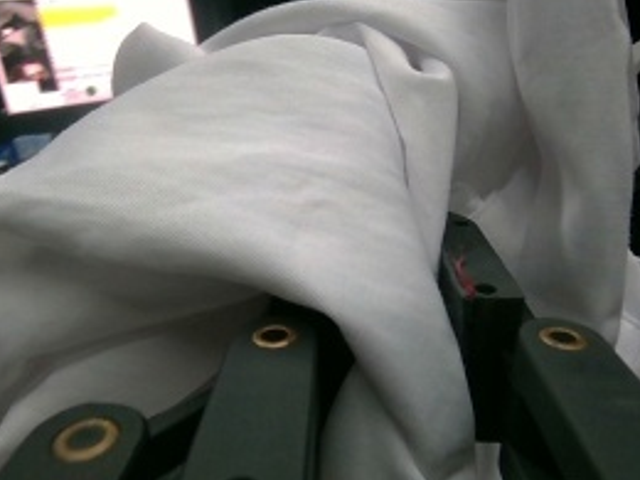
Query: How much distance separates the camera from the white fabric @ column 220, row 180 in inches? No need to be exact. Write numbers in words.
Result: Three inches
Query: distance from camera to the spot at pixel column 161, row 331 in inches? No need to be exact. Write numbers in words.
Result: Three inches
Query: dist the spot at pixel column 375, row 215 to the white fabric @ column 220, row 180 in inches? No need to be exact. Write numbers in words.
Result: One inch
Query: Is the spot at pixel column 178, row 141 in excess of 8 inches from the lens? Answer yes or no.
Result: No
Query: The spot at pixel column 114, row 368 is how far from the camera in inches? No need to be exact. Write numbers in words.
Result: Three inches
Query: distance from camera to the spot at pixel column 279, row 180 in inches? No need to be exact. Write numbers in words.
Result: Three inches
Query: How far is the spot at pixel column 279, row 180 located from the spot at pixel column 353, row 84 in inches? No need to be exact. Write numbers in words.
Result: One inch
